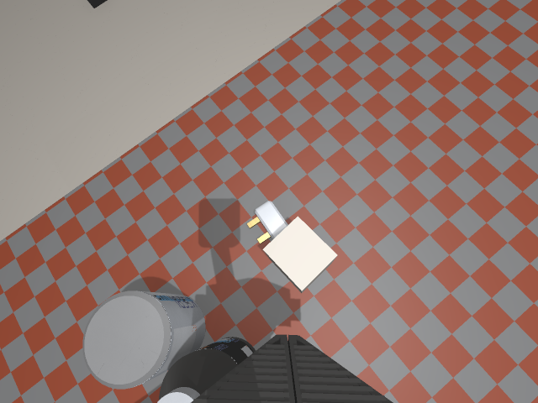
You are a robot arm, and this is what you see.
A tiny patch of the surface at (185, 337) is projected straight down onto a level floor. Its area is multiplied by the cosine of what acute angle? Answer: 90°
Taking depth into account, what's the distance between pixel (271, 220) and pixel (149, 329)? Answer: 169 mm
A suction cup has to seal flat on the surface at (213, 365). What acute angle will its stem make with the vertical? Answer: 61°
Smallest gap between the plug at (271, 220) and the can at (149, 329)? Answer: 96 mm
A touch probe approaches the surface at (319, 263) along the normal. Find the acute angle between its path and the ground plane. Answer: 90°
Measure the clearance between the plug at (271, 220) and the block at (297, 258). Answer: 4 mm
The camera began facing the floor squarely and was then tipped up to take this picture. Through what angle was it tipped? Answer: 18°
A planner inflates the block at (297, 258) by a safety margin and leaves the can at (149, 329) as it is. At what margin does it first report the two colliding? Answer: 94 mm
